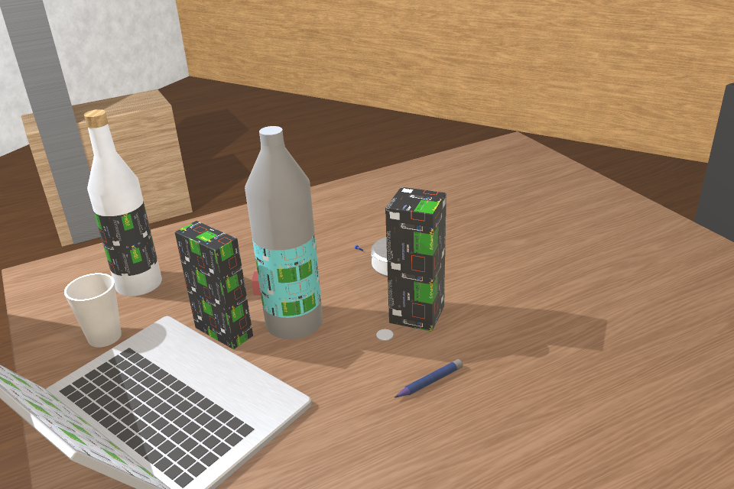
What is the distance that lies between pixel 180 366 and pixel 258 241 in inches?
8.13

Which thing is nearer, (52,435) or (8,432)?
(52,435)

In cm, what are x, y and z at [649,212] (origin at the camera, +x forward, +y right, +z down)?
(130.3, 52.8, -6.1)

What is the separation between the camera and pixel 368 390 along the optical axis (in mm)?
930

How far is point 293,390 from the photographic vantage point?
919mm

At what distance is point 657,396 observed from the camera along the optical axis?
898 millimetres

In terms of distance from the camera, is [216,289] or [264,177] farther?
[216,289]

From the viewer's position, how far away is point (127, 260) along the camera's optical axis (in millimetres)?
1106

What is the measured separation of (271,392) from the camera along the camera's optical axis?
36.17 inches

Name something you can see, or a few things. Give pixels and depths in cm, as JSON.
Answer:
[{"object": "box", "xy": [416, 257], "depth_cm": 97.1}]

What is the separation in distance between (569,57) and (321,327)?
274.0 cm

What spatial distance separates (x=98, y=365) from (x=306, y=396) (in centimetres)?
30.9

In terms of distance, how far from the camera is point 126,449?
2.771ft

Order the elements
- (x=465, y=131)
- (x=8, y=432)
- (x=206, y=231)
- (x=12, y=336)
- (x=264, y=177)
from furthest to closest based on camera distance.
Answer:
(x=465, y=131), (x=8, y=432), (x=12, y=336), (x=206, y=231), (x=264, y=177)

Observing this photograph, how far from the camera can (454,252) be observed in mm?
1213

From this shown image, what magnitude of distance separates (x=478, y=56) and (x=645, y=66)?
0.824 meters

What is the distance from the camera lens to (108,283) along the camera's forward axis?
103.3 centimetres

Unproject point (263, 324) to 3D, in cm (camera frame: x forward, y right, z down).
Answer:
(106.3, -15.8, 12.2)
